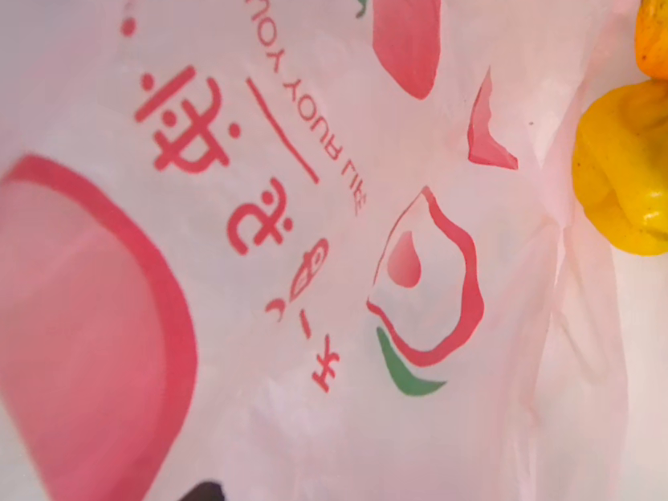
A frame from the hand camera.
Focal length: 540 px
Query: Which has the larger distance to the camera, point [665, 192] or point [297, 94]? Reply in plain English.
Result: Comparing how far point [665, 192] and point [297, 94] are from the camera, the farther is point [665, 192].
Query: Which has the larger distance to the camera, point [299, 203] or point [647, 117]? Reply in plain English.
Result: Comparing how far point [299, 203] and point [647, 117] are from the camera, the farther is point [647, 117].
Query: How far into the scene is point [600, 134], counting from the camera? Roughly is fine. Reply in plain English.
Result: Measured from the camera, point [600, 134] is 21 centimeters away.
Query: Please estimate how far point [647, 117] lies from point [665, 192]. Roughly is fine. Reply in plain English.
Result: Point [647, 117] and point [665, 192] sit about 3 centimeters from each other.
